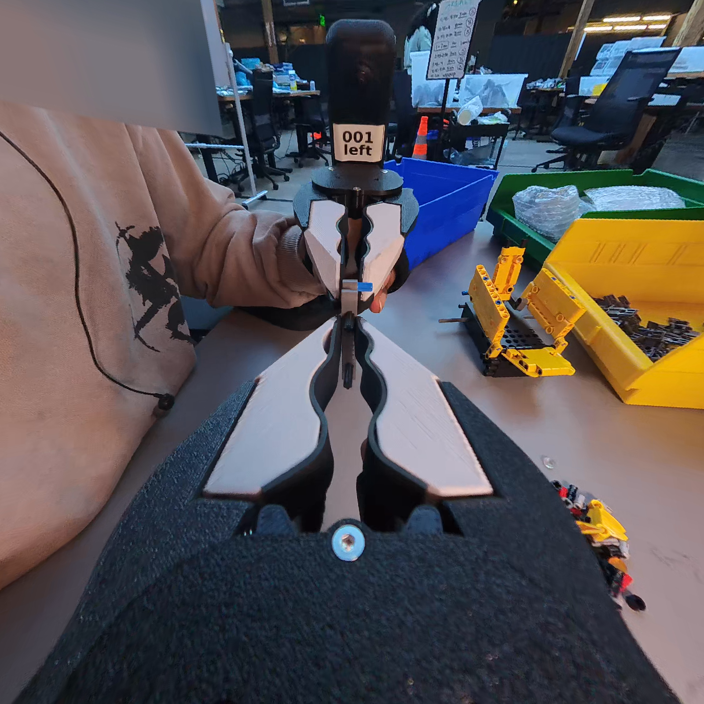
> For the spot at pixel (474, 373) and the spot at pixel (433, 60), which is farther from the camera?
The spot at pixel (433, 60).
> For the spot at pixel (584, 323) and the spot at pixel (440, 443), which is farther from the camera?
The spot at pixel (584, 323).
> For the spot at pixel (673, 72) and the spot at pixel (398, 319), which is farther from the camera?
The spot at pixel (673, 72).
